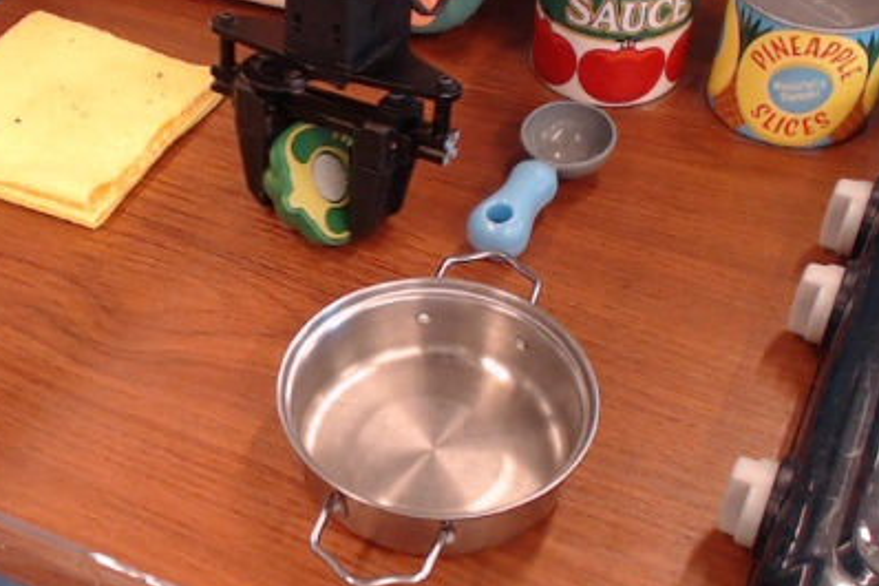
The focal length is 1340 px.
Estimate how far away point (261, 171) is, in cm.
51.2
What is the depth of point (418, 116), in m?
0.481
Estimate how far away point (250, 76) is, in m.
0.496
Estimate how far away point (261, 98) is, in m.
0.492
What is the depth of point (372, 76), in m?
0.466
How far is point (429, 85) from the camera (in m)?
0.462
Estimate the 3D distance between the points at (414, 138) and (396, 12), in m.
0.047
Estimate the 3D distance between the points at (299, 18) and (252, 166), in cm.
6.7
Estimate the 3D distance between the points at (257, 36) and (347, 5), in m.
0.047
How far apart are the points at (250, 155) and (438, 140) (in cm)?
7.9
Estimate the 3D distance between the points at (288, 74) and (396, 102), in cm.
5.3
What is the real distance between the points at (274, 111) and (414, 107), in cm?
5.7
